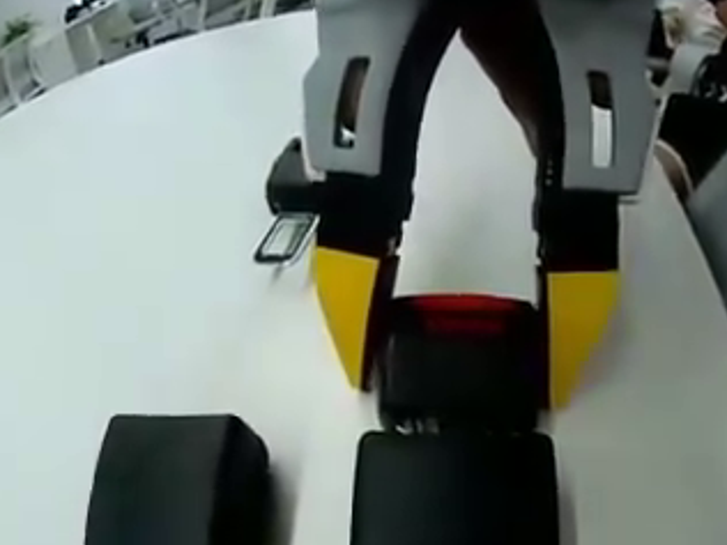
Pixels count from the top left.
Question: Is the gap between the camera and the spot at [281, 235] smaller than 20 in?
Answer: Yes

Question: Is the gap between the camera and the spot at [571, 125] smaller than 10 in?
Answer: Yes

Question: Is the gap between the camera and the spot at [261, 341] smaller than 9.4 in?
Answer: Yes

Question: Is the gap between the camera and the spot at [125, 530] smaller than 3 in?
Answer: No

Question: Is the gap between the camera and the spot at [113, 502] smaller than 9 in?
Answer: Yes

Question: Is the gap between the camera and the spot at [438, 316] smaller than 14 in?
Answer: Yes

